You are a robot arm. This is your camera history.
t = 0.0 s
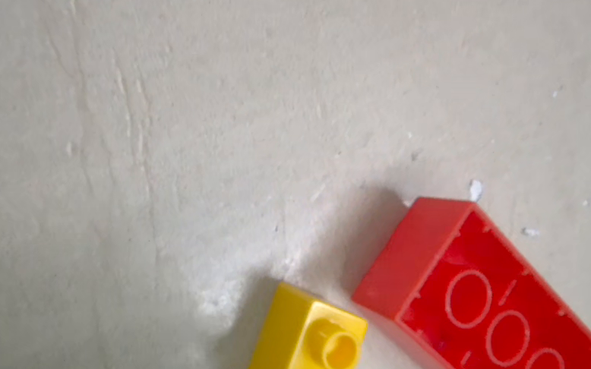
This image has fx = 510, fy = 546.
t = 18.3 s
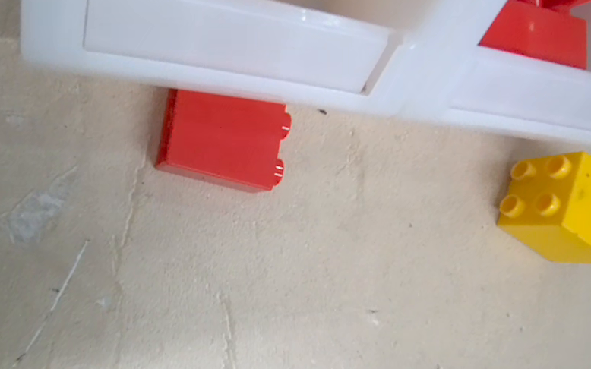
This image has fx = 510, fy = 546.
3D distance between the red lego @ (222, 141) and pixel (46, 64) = 2 inches.
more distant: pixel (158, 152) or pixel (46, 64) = Pixel (158, 152).
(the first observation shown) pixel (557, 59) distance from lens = 6 inches.
